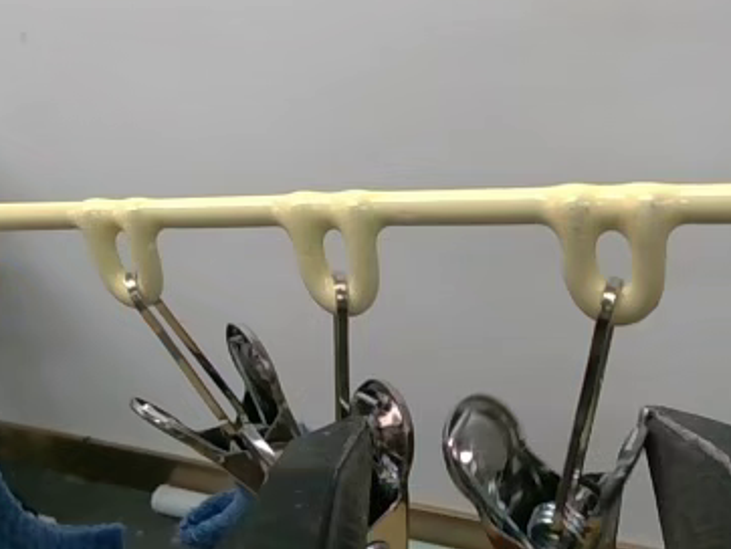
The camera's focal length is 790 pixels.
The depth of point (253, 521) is 7.5 centimetres.
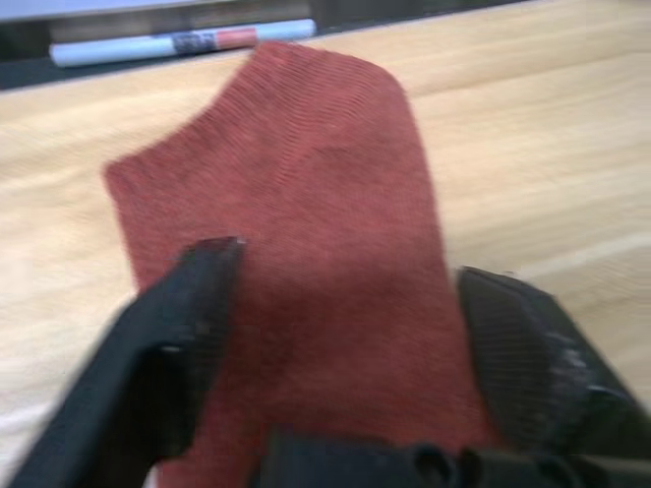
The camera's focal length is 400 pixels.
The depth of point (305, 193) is 11.2 centimetres.
